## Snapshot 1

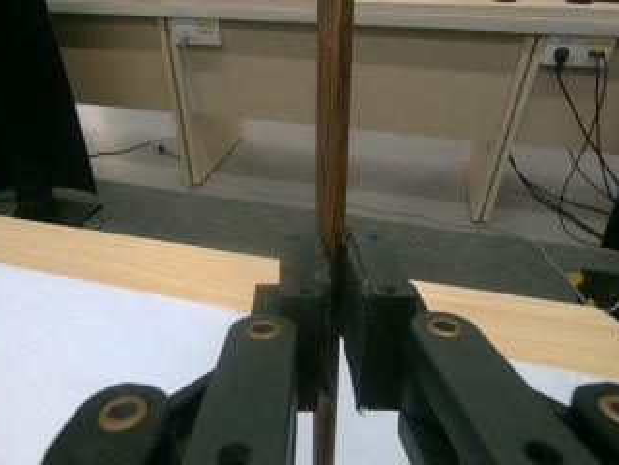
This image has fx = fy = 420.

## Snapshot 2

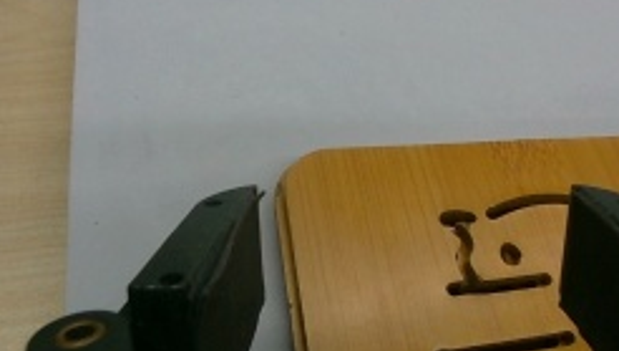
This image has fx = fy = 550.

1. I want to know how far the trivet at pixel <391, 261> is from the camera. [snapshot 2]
approximately 0.13 m
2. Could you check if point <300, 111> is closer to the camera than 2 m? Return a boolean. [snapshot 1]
true
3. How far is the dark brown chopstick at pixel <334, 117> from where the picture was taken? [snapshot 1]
approximately 0.09 m
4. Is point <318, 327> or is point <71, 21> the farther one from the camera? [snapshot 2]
point <71, 21>
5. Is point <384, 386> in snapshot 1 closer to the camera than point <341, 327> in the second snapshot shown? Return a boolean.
true
